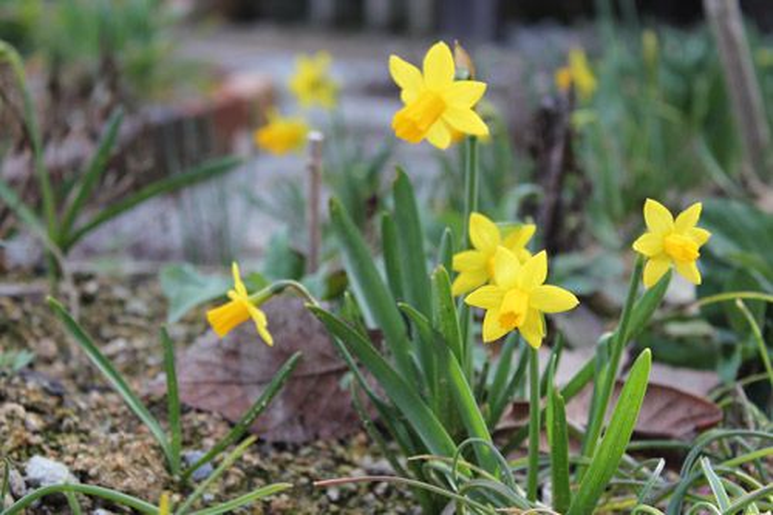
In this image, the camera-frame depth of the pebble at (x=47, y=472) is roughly 86.7 cm.
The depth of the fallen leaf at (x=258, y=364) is 97.8 cm.
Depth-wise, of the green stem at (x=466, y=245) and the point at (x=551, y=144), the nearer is the green stem at (x=466, y=245).
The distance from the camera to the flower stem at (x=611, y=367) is 83.9 cm.
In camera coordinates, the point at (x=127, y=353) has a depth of 106.3 cm.
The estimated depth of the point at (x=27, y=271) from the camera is 119.4 cm.
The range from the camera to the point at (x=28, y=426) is 90.7 cm.
